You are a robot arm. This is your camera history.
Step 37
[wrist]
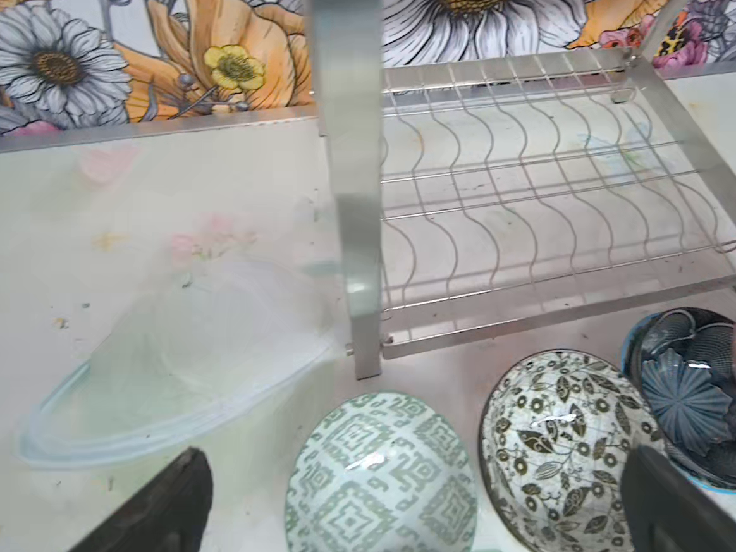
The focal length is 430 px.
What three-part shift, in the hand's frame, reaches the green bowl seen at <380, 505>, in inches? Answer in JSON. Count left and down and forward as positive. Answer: {"left_in": 1.0, "down_in": 8.3, "forward_in": 5.1}
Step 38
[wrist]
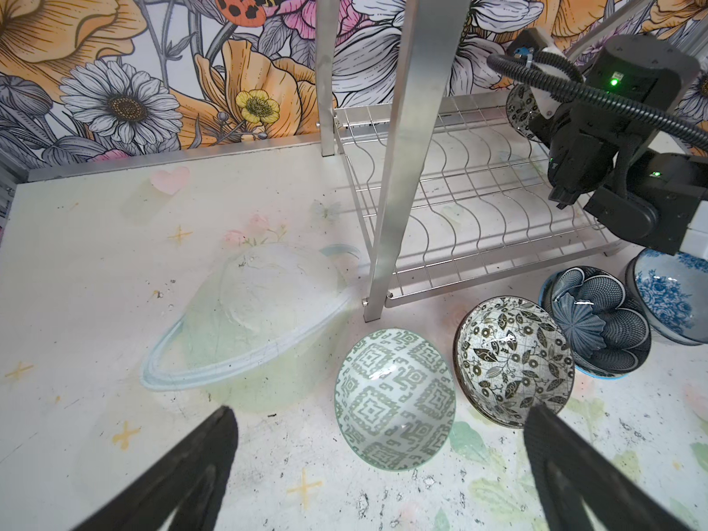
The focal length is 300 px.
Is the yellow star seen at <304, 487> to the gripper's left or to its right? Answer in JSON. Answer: {"estimate": "left"}
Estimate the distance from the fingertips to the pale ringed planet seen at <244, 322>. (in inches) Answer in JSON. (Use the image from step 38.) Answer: {"estimate_in": 12.3}
